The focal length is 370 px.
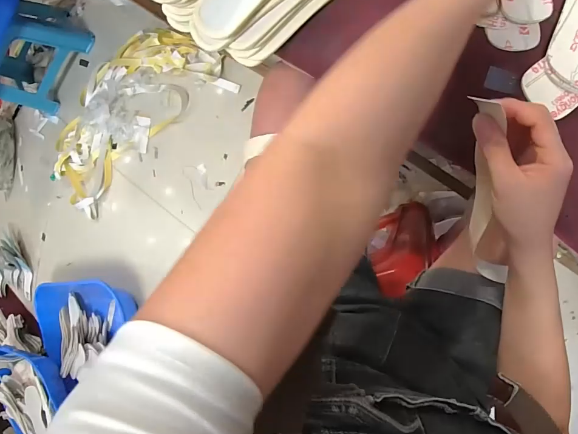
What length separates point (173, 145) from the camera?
47.01 inches

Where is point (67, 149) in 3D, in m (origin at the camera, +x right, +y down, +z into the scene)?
(-0.890, -0.269, 1.260)

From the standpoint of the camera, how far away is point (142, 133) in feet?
3.954

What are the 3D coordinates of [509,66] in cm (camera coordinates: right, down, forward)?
(20.3, -15.4, 29.7)

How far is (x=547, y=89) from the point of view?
0.913 ft

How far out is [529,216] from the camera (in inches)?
9.11

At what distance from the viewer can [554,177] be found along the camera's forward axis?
8.40 inches

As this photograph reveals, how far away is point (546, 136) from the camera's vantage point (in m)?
0.210

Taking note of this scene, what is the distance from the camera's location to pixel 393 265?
52.7 cm

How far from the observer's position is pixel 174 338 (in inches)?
4.94

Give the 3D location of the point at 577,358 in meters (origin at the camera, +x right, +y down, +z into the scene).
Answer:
(0.904, 0.459, 0.867)

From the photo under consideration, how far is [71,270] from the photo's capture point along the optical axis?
137.3cm
